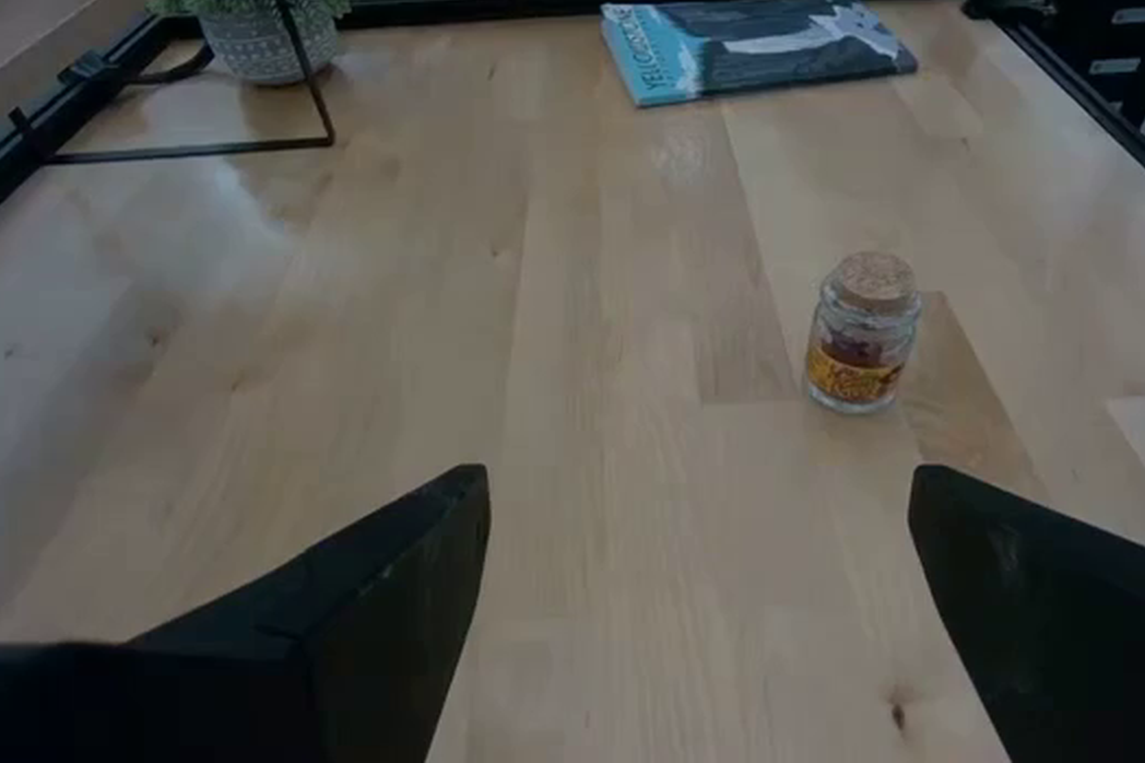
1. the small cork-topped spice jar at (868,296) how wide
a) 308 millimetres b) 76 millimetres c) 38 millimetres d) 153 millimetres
c
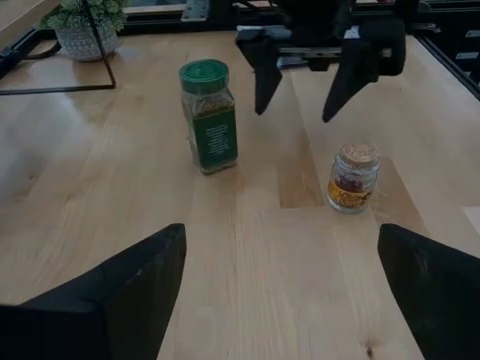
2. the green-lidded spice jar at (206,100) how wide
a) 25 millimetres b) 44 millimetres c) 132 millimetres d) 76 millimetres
b
